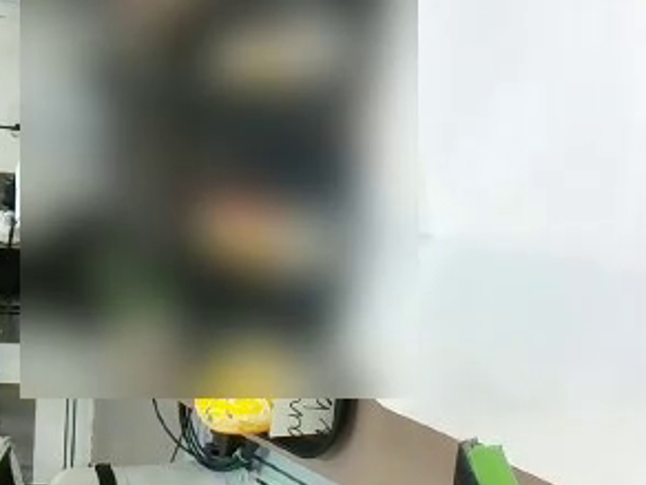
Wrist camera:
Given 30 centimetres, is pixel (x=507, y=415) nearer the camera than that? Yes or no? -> no
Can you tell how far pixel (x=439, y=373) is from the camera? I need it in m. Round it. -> 0.48 metres
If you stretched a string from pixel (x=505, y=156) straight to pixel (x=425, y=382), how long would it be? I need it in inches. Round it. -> 6 inches
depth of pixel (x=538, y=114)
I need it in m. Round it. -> 0.43 metres
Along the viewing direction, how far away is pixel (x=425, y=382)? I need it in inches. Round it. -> 19 inches
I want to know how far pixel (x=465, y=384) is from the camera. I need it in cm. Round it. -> 46 centimetres
